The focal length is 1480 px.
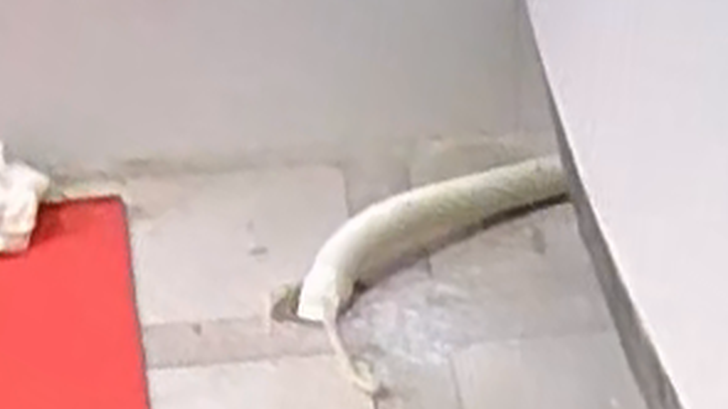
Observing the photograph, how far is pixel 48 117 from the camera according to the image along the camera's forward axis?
132.2 centimetres

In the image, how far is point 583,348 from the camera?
0.99 meters

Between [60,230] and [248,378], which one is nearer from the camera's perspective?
[248,378]

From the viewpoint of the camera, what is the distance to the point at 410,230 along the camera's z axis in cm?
113.9

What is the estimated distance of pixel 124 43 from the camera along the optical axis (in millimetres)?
1281

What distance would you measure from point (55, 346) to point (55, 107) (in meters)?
0.32

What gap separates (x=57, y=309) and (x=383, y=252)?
0.25 metres

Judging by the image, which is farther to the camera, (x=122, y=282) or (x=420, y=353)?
(x=122, y=282)

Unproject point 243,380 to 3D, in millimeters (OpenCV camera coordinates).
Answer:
(-82, 120, 1010)

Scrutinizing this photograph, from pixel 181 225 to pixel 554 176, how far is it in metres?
0.30

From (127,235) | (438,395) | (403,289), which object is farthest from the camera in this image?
(127,235)

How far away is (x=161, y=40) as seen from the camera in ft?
4.17

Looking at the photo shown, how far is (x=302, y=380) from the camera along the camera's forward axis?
1006mm

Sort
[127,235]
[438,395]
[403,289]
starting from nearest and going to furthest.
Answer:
1. [438,395]
2. [403,289]
3. [127,235]

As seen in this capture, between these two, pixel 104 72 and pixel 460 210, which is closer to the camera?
pixel 460 210

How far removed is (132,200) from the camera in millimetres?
1258

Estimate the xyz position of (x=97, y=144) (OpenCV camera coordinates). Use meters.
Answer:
(-0.234, -0.053, 1.321)

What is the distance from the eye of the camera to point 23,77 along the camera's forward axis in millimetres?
1316

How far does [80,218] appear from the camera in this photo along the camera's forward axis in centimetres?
123.1

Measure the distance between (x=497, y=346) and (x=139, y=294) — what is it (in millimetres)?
285

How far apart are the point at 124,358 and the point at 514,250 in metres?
0.30

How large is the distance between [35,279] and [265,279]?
0.18 metres

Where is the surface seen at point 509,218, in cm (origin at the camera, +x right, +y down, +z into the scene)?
(11.4, 1.1, 115.3)
